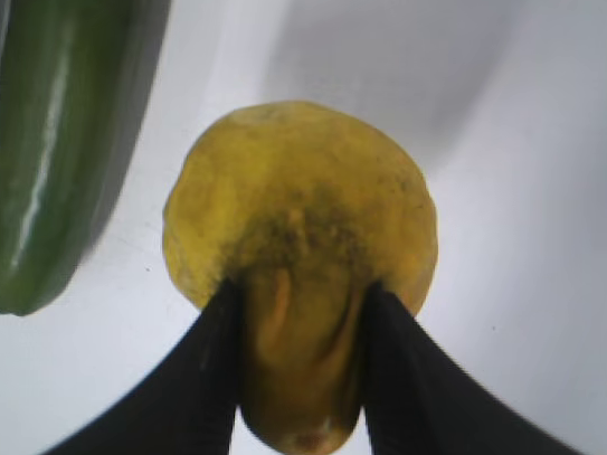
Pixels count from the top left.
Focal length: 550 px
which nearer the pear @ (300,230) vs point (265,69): the pear @ (300,230)
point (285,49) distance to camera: 20 cm
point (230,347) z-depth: 10 cm
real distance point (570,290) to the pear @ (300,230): 15 cm
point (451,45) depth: 19 cm
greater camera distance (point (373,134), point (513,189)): point (513,189)
